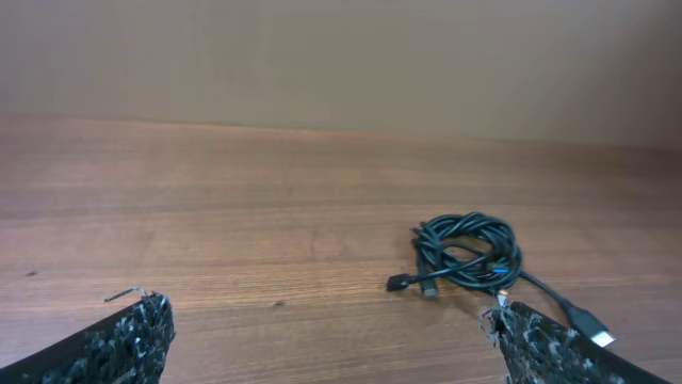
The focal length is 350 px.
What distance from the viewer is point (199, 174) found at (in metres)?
0.455

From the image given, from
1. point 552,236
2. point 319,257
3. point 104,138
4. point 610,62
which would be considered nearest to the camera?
point 319,257

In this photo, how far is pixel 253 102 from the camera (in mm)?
582

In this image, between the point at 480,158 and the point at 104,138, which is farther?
the point at 480,158

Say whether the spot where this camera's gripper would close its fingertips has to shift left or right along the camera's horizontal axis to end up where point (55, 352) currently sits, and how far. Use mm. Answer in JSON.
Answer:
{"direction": "left", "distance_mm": 51}

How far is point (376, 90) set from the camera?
609mm

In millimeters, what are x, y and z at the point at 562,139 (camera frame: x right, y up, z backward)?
(481, 117, -748)

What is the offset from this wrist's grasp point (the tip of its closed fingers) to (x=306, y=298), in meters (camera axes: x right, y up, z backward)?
(-0.031, -0.061, -0.215)

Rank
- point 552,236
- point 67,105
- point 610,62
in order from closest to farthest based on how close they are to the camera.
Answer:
point 552,236 → point 67,105 → point 610,62

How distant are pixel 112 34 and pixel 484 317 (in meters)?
0.601

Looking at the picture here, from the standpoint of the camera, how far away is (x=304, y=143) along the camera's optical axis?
1.889 feet

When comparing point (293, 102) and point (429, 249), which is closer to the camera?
point (429, 249)

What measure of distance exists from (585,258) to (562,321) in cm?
13.1

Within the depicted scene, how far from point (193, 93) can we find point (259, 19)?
15.8 centimetres

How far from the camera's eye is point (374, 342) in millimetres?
283

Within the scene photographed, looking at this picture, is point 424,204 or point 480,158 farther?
point 480,158

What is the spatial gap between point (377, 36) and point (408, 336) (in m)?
0.461

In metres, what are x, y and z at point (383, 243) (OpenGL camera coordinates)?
(0.046, -0.057, -0.388)

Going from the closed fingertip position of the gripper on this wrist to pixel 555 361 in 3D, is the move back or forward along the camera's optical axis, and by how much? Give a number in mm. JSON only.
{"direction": "back", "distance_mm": 21}

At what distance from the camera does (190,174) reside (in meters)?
0.452

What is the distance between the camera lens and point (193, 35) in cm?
51.1

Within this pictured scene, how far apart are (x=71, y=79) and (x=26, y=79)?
0.197 feet

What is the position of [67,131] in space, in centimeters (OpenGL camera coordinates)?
(-40.1, 9.0, -50.1)

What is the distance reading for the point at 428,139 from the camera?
66.4cm

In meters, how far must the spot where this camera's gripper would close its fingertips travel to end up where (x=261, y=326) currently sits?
0.210

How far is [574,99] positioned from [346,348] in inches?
27.74

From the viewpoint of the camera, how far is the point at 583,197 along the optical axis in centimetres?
54.8
